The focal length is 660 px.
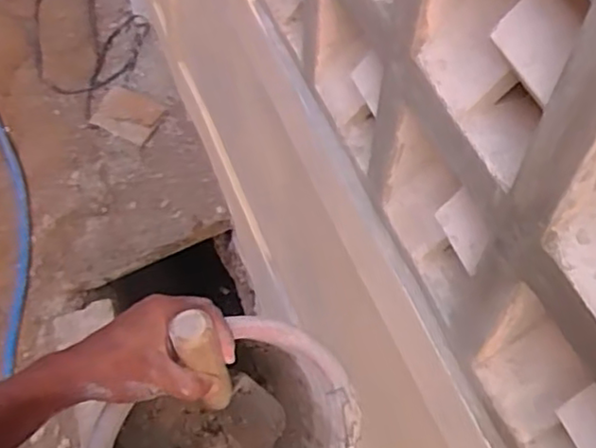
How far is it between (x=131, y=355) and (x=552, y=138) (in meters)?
0.328

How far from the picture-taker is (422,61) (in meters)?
0.545

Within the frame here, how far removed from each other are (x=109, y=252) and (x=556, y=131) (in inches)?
52.53

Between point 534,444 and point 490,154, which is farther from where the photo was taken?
point 534,444

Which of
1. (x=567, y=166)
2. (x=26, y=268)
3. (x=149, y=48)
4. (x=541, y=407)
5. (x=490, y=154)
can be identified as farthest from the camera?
(x=149, y=48)

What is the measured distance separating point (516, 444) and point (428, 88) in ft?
1.022

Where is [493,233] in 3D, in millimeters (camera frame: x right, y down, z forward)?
(149, 7, 500)

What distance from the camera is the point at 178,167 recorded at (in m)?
1.665

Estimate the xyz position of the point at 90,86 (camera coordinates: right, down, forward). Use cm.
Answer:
(-53.1, -35.1, 175.2)

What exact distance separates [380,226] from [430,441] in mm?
286

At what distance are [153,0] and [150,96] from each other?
0.234m

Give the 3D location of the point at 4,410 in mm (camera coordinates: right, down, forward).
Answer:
(-206, 131, 476)

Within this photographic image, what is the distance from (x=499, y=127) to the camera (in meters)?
0.507

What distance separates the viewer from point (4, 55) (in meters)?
1.783

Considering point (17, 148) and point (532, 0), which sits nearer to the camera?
point (532, 0)

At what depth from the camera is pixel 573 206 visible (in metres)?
0.420

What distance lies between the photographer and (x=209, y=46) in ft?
5.430

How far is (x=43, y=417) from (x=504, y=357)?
38.0cm

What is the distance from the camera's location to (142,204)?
63.70 inches

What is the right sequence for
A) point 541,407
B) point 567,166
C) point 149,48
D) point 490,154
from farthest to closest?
point 149,48 > point 541,407 > point 490,154 > point 567,166

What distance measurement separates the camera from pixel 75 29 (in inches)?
73.39

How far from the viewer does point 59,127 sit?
1.706m

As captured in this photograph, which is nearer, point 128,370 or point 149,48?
point 128,370
